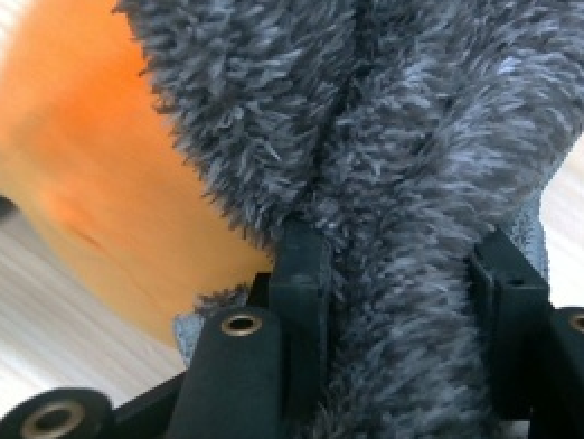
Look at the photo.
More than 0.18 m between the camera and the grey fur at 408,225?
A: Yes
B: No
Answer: B
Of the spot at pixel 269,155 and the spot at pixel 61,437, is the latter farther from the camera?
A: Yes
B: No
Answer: B
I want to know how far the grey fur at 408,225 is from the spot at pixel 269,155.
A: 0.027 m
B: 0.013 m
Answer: A
